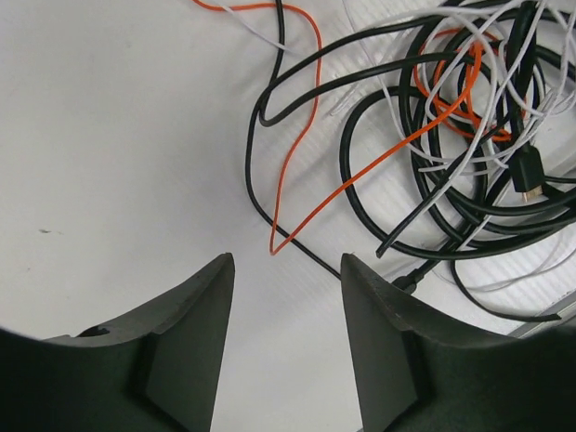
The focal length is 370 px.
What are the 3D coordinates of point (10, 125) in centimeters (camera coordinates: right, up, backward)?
(-17.0, 5.5, -22.2)

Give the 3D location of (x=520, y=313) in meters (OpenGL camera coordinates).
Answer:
(0.162, -0.068, -0.249)

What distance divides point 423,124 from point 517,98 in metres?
0.047

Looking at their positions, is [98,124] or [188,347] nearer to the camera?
[188,347]

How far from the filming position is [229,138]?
21.9 centimetres

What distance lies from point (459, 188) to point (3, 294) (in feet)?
1.058

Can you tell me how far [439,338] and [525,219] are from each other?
0.203 metres

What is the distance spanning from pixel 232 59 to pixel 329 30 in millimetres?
56

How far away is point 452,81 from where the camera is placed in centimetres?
20.4

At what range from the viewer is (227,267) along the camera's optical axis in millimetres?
132

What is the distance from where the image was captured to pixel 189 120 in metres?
0.217

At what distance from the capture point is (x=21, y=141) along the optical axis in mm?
225

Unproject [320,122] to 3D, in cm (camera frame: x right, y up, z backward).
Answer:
(1.9, 5.5, -21.3)

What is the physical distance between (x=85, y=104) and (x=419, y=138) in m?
0.196

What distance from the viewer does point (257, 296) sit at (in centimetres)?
25.2

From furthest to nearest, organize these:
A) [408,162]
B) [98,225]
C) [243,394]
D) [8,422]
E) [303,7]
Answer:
1. [243,394]
2. [98,225]
3. [408,162]
4. [303,7]
5. [8,422]

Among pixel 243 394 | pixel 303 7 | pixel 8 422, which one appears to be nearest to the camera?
pixel 8 422

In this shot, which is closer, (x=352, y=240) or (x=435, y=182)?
(x=435, y=182)

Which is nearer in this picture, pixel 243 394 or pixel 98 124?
pixel 98 124

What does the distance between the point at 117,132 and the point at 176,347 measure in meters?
0.182

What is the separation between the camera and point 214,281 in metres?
0.112

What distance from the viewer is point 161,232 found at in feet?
0.787

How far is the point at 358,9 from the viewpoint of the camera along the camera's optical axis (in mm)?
195
